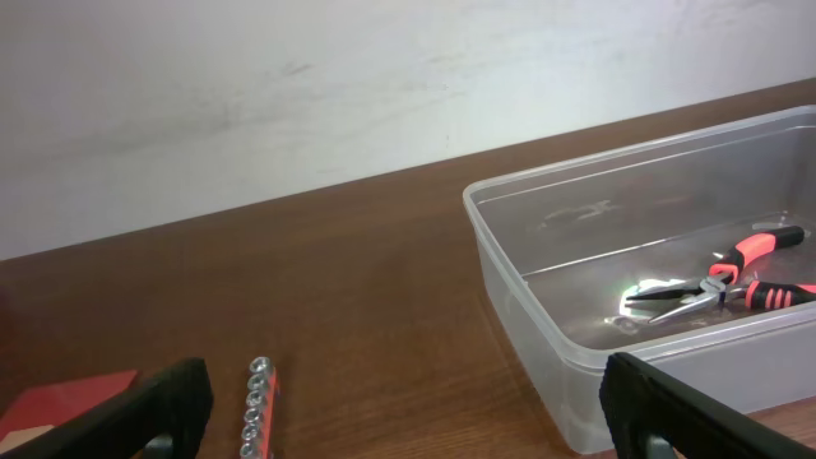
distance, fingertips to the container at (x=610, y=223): 0.319 m
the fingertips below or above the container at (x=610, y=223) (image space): below
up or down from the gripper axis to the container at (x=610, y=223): down
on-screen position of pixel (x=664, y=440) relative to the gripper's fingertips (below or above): below
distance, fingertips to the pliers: 0.311 m
